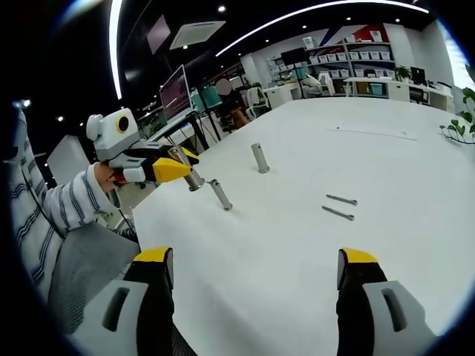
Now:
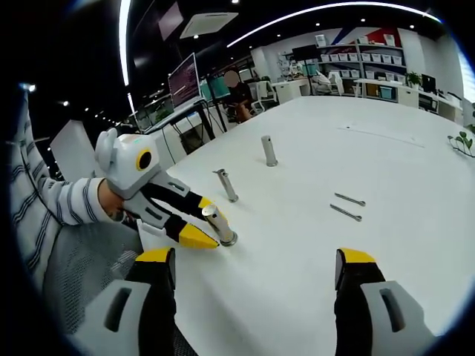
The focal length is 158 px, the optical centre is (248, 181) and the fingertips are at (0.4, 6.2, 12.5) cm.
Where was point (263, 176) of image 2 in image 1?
[256, 182]
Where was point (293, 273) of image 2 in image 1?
[290, 275]
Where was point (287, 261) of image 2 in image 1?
[283, 264]
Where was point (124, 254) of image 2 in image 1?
[126, 267]
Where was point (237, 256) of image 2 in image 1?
[236, 261]
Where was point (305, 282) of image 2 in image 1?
[302, 284]
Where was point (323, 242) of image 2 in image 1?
[317, 243]
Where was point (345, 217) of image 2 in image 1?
[337, 217]
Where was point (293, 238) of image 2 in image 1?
[287, 242]
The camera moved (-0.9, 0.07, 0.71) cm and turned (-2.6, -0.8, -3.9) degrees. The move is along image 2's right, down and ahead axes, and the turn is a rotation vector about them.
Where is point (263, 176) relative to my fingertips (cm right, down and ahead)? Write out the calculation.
Same point in image 1: (256, 182)
Lens distortion: small
With the camera's turn undone = (256, 182) rotated by (2.6, 0.8, 3.9) degrees = (258, 175)
Shift in x = 258 - 263 = -5 px, too small to triangulate
Estimated depth: about 31.5 cm
Right of the camera: about 3.2 cm
Down from the camera: about -1.0 cm
From the fingertips = (right, down, depth) - fingertips = (3.2, -1.0, 31.5) - (0.4, 6.2, 12.5) = (2.8, -7.2, 19.0) cm
If I closed now, would that point be between the fingertips? no
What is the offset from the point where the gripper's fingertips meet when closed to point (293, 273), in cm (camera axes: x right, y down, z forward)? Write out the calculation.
Same point in image 1: (290, 275)
Lens distortion: too large to triangulate
Estimated depth: about 14.8 cm
Right of the camera: about 5.0 cm
Down from the camera: about 10.2 cm
From the fingertips = (right, down, depth) - fingertips = (5.0, 10.2, 14.8) - (0.4, 6.2, 12.5) = (4.6, 4.0, 2.3) cm
If I closed now, would that point be between the fingertips? no
